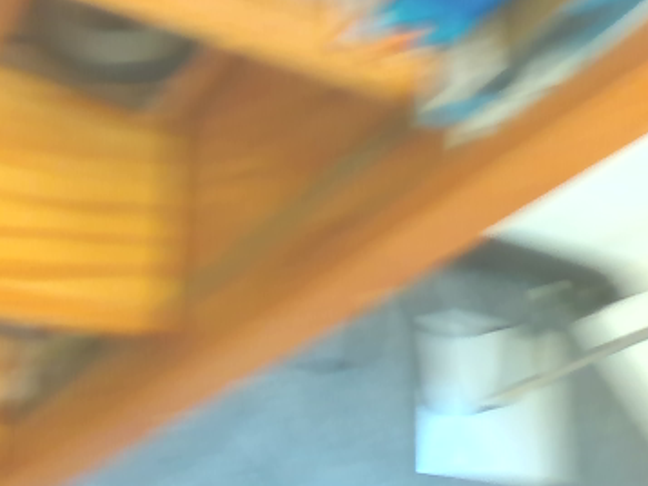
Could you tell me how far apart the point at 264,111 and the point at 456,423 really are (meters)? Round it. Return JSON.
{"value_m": 0.86}
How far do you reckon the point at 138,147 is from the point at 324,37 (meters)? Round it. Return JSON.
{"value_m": 0.29}
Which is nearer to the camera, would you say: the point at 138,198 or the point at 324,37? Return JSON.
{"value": "point at 324,37"}
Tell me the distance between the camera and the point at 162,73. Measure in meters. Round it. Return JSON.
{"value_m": 0.68}
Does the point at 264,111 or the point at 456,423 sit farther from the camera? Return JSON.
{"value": "point at 456,423"}
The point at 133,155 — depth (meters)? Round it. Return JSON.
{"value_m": 0.71}
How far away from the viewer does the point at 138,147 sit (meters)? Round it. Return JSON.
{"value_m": 0.72}
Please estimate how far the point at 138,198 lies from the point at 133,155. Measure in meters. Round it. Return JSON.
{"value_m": 0.03}
